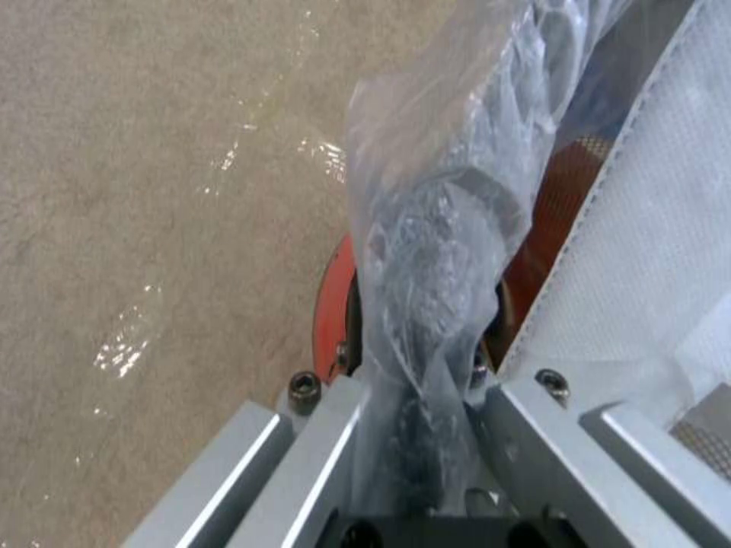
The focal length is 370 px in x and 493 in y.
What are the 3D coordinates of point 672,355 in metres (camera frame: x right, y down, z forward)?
(0.111, 0.022, 0.133)

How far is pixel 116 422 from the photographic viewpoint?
34.9cm

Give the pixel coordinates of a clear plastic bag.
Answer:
(435, 251)

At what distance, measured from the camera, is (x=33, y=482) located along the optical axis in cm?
32.0

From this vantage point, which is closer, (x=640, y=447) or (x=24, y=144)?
(x=640, y=447)

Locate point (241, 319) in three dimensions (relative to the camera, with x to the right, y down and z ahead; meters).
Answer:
(-0.135, 0.038, 0.406)

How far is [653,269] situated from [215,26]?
54.4 centimetres

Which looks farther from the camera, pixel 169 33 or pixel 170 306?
pixel 169 33

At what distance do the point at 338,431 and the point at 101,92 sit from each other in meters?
0.50

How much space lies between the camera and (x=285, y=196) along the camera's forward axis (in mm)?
461

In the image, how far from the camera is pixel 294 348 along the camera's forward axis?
1.357 ft

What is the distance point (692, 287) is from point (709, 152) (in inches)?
1.32

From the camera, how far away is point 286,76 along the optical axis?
0.51 m

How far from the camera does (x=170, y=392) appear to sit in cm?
36.8

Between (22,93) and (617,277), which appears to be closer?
(617,277)

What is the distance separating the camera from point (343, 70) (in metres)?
0.54

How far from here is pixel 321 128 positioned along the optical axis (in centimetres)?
50.3

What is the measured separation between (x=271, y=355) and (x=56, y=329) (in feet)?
0.67
